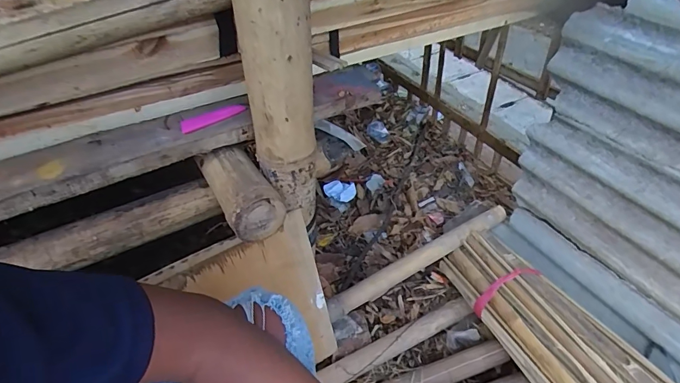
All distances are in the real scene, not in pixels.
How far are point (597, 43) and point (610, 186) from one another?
0.284m

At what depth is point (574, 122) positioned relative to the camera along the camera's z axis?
86.4 cm

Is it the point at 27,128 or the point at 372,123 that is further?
the point at 372,123

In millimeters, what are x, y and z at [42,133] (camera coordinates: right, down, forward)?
(-409, -80, 561)

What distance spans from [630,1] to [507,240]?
57.4 cm

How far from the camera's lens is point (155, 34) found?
49.9 cm

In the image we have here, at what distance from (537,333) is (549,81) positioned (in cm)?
67.9

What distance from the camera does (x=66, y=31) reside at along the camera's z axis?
40.9 centimetres

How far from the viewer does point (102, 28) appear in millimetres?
424

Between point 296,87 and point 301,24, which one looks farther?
point 296,87

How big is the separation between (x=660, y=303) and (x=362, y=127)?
1005 mm

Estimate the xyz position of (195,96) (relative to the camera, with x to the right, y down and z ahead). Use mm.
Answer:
(-226, -149, 636)

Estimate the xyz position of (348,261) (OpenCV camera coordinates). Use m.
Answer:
(0.022, 0.188, 1.091)

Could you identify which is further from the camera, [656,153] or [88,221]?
[656,153]

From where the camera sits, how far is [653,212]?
30.03 inches

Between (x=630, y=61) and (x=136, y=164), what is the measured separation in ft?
2.827

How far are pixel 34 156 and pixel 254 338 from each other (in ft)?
1.301

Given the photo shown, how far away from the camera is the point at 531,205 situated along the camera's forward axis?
39.03 inches

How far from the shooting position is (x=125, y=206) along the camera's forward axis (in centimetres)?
61.5

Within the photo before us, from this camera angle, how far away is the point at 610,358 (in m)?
0.715

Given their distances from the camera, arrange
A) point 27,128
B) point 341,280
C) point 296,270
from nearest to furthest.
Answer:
1. point 27,128
2. point 296,270
3. point 341,280

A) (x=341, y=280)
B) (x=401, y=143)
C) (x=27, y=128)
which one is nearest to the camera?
(x=27, y=128)

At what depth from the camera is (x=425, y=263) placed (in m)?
0.950
